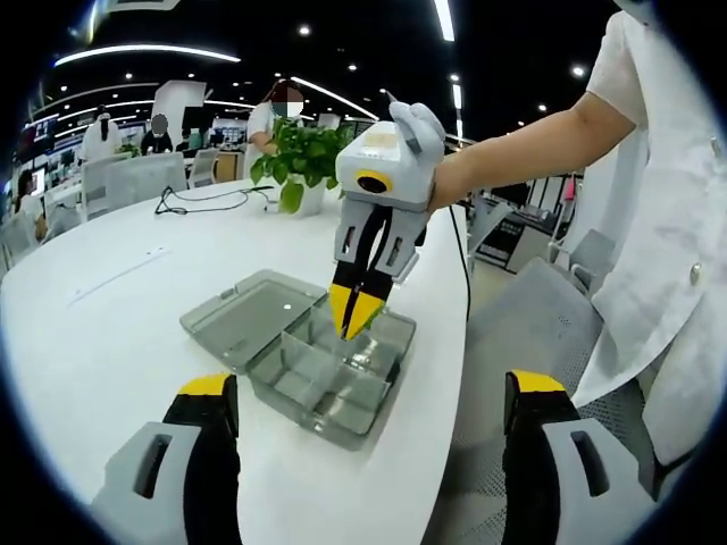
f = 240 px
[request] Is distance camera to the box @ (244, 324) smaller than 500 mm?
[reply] yes
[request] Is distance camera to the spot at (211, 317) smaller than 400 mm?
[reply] yes
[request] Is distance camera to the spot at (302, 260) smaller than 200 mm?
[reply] no
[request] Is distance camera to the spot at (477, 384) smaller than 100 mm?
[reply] no
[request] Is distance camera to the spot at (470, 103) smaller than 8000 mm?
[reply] yes
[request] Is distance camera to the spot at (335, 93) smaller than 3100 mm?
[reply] no
